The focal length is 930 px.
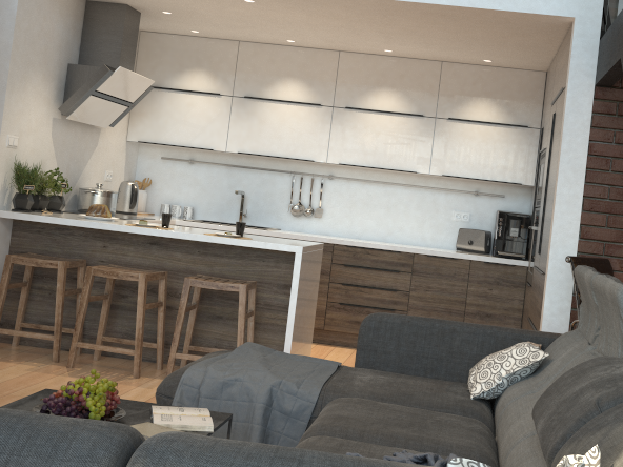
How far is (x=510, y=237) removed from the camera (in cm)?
737

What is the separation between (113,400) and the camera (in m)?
3.19

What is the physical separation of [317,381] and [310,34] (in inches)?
155

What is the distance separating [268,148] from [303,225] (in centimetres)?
76

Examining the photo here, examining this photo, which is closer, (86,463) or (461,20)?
(86,463)

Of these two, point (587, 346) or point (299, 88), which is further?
point (299, 88)

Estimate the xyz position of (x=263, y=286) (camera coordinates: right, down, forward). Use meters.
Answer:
(-0.30, 0.33, 5.96)

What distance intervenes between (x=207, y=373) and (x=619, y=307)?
65.1 inches

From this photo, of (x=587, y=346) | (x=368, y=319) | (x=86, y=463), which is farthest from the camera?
(x=368, y=319)

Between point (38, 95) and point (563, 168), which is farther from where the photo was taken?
point (38, 95)

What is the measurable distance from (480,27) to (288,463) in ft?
16.7

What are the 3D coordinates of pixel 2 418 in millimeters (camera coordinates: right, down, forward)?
(-461, 275, 1473)

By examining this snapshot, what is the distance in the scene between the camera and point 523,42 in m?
6.36

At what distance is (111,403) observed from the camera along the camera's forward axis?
3159 mm

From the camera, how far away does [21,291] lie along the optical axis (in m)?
6.15

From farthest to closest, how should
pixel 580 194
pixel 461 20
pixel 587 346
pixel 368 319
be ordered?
pixel 461 20 > pixel 580 194 > pixel 368 319 > pixel 587 346

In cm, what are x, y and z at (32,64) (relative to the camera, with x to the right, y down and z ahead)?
(-183, -111, 627)

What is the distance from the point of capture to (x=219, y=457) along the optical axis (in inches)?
55.1

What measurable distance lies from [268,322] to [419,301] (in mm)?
1806

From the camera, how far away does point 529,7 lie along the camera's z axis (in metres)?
5.43

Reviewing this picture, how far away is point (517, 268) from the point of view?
7.24 metres

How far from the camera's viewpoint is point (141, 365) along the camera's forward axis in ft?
19.5

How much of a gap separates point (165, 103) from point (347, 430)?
5.37 metres
